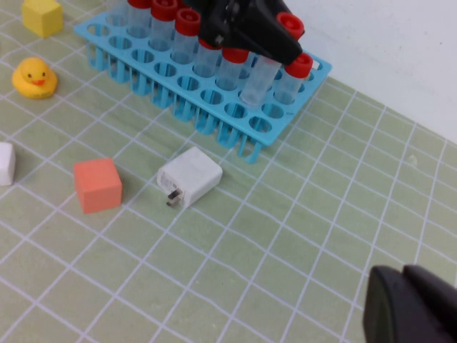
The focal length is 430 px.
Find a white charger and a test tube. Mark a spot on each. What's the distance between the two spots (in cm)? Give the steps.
White charger: pixel (188, 176), depth: about 43.2 cm
Test tube: pixel (166, 25), depth: about 48.6 cm
Offset across the image: about 17.2 cm
Depth offset = 48.6 - 43.2 = 5.4 cm
Distance = sqrt(offset across the image^2 + depth offset^2) = sqrt(17.2^2 + 5.4^2) = 18.0 cm
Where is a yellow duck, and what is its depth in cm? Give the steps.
Pixel: (33, 78)
Edges: (21, 93), (48, 66)
Apparent span = sqrt((48 - 21)^2 + (93 - 66)^2) = 38 px
Actual span: about 4.1 cm
Distance from the camera = focal length * actual span / apparent span = 430 * 4.1 / 38 = 46.4 cm
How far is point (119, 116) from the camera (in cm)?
49.7
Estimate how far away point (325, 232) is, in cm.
46.5
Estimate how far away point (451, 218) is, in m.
0.52
